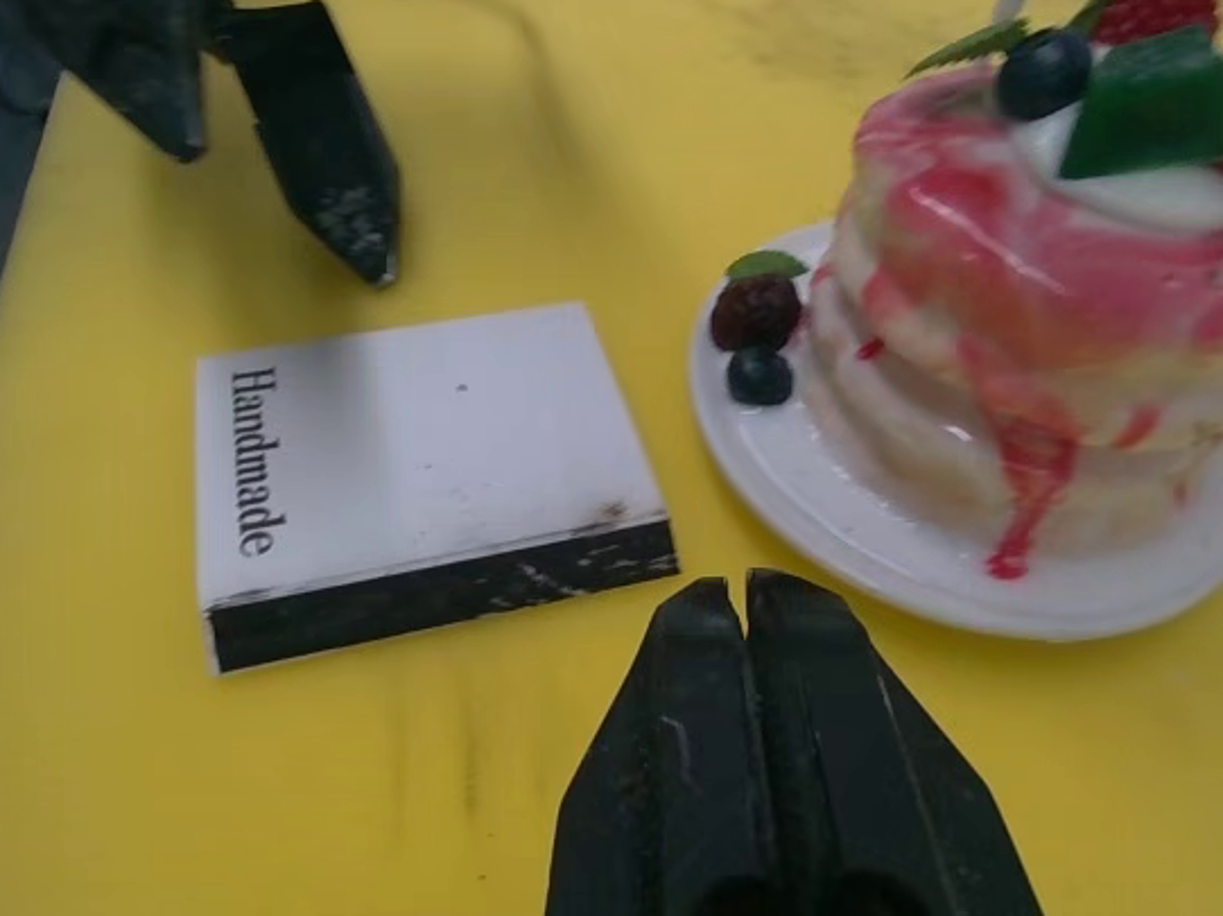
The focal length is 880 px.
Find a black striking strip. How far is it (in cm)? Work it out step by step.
Pixel: (256, 632)
Edges: (214, 639), (673, 547)
Apparent size = sqrt((673 - 214)^2 + (639 - 547)^2) = 468 px
Actual size ≈ 8.3 cm
Depth = focal length * actual size / apparent size = 880 * 8.3 / 468 = 15.6 cm
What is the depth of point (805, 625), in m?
0.081
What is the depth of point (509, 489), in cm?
17.3
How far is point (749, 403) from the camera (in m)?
0.181
